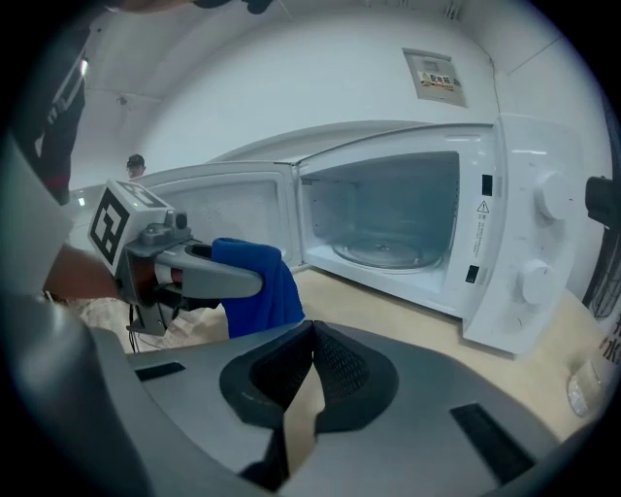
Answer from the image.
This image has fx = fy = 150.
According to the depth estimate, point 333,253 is 33.4 centimeters from the camera.
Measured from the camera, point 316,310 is 24.1 centimeters away.
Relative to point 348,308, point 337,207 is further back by 20.4 centimeters.
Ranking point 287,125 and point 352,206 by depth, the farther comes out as point 287,125.
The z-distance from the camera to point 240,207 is 26.1 centimeters.
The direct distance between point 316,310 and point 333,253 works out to 13.9 centimeters.
